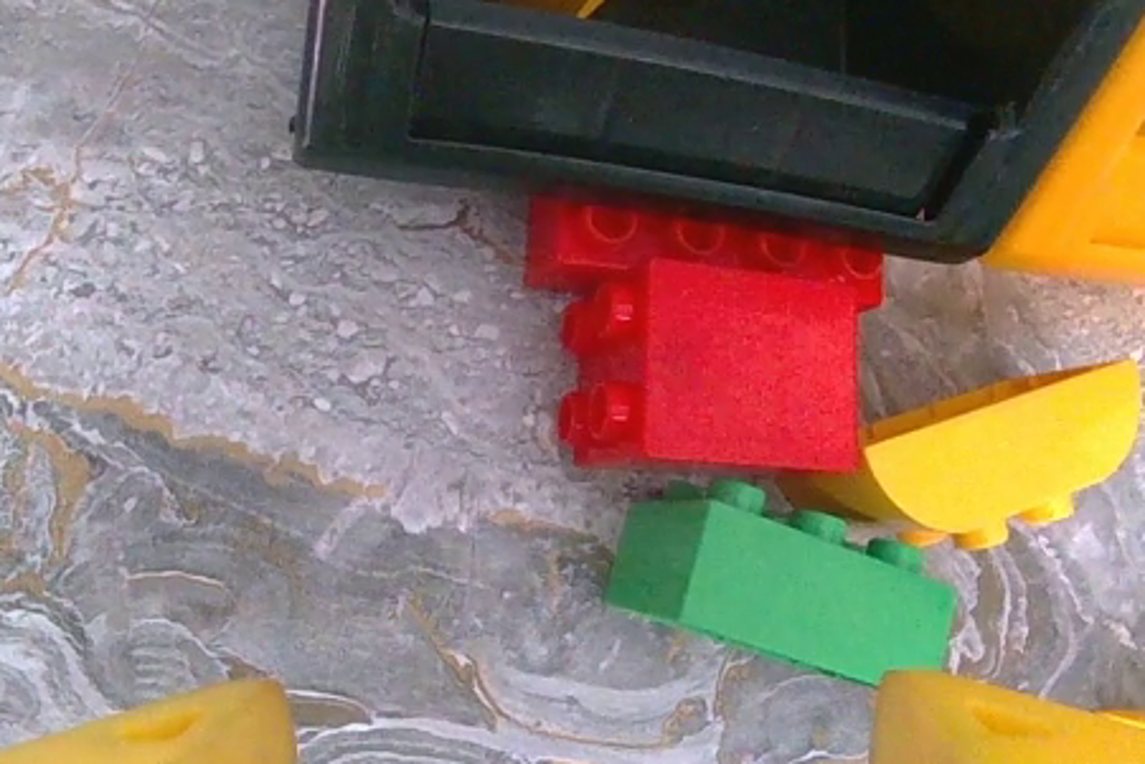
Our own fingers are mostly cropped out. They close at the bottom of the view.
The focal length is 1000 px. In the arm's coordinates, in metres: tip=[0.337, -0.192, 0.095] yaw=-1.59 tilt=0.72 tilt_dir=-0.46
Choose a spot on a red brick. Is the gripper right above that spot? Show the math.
Red brick: pixel (717, 369)
Going straight down, the gripper lands at: (410, 654)
Error right in the picture: about 0.040 m
Error up in the picture: about 0.045 m
Picture right, in the arm's axes = (cos(yaw), sin(yaw)) = (cos(-1.59), sin(-1.59)) = (-0.019, -1.000)
Picture up, in the arm's axes = (-sin(yaw), cos(yaw)) = (1.000, -0.019)
Move = error right * picture right + error up * picture up = 0.040 * (-0.019, -1.000) + 0.045 * (1.000, -0.019) = (0.044, -0.041) m
Target = tip + move = (0.337, -0.192) + (0.044, -0.041) = (0.381, -0.233) m
Length of the move = sqrt(0.044^2 + (-0.041)^2) = 0.060 m
Lined up (within 0.02 m)? 0.060 >= 0.02, so no
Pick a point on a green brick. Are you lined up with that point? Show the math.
Green brick: pixel (780, 585)
Going straight down, the gripper lands at: (410, 654)
Error right in the picture: about 0.051 m
Error up in the picture: about 0.011 m
Picture right, in the arm's axes = (cos(yaw), sin(yaw)) = (cos(-1.59), sin(-1.59)) = (-0.019, -1.000)
Picture up, in the arm's axes = (-sin(yaw), cos(yaw)) = (1.000, -0.019)
Move = error right * picture right + error up * picture up = 0.051 * (-0.019, -1.000) + 0.011 * (1.000, -0.019) = (0.010, -0.051) m
Target = tip + move = (0.337, -0.192) + (0.010, -0.051) = (0.347, -0.243) m
Length of the move = sqrt(0.010^2 + (-0.051)^2) = 0.052 m
Lined up (within 0.02 m)? 0.052 >= 0.02, so no
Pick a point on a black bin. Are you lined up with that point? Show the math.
Black bin: pixel (628, 102)
Going straight down, the gripper lands at: (410, 654)
Error right in the picture: about 0.021 m
Error up in the picture: about 0.082 m
Picture right, in the arm's axes = (cos(yaw), sin(yaw)) = (cos(-1.59), sin(-1.59)) = (-0.019, -1.000)
Picture up, in the arm's axes = (-sin(yaw), cos(yaw)) = (1.000, -0.019)
Move = error right * picture right + error up * picture up = 0.021 * (-0.019, -1.000) + 0.082 * (1.000, -0.019) = (0.082, -0.023) m
Target = tip + move = (0.337, -0.192) + (0.082, -0.023) = (0.419, -0.215) m
Length of the move = sqrt(0.082^2 + (-0.023)^2) = 0.085 m
Lined up (within 0.02 m)? 0.085 >= 0.02, so no
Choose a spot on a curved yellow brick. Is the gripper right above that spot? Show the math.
Curved yellow brick: pixel (996, 458)
Going straight down, the gripper lands at: (410, 654)
Error right in the picture: about 0.094 m
Error up in the picture: about 0.032 m
Picture right, in the arm's axes = (cos(yaw), sin(yaw)) = (cos(-1.59), sin(-1.59)) = (-0.019, -1.000)
Picture up, in the arm's axes = (-sin(yaw), cos(yaw)) = (1.000, -0.019)
Move = error right * picture right + error up * picture up = 0.094 * (-0.019, -1.000) + 0.032 * (1.000, -0.019) = (0.030, -0.095) m
Target = tip + move = (0.337, -0.192) + (0.030, -0.095) = (0.367, -0.287) m
Length of the move = sqrt(0.030^2 + (-0.095)^2) = 0.100 m
Lined up (within 0.02 m)? 0.100 >= 0.02, so no
